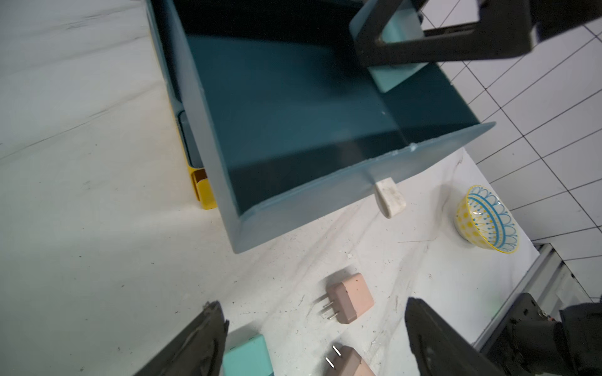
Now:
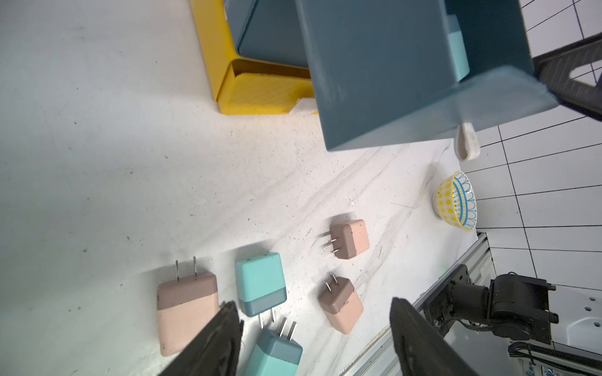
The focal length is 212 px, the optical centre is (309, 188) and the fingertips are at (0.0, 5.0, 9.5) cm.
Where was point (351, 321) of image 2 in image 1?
out of view
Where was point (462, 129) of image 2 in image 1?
[377, 188]
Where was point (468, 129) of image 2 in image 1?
[384, 186]
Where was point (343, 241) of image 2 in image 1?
[339, 304]
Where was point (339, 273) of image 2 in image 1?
[346, 340]
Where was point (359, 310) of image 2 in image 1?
out of view
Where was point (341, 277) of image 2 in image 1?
[346, 347]
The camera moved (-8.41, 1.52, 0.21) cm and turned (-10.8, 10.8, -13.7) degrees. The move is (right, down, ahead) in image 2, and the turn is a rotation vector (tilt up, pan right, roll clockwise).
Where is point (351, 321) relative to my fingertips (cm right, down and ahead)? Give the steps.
Match in image 1: out of view, so can't triangulate
Estimated depth ≈ 25.7 cm
Right of the camera ≈ 5.0 cm
Down from the camera ≈ 15.1 cm
Offset = (right, down, depth) - fingertips = (5.0, 15.1, 25.7) - (0.0, 5.0, 9.5) = (5.0, 10.1, 16.2) cm
Between the fingers? no
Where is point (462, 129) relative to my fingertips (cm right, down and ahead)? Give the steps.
Match in image 1: (377, 188)
Lens distortion: small
With the camera's turn undone = (377, 188) rotated by (10.8, -10.8, 13.7) degrees = (339, 160)
Disparity in x = 339 - 462 = -123 px
Pixels from centre = 339 - 309 = 30 px
Depth = (focal length * move right - pixels from centre * move ahead) / disparity = (212 * (-8.41) - 30 * 0.21) / (-123) = (-1782.92 - 6.3) / (-123) = -1789.22 / (-123) = 14.5 cm
Right of the camera ≈ 10.5 cm
Down from the camera ≈ -3.8 cm
Offset = (right, down, depth) - fingertips = (10.5, -3.8, 14.5) - (0.0, 5.0, 9.5) = (10.5, -8.8, 5.0) cm
Between the fingers? no
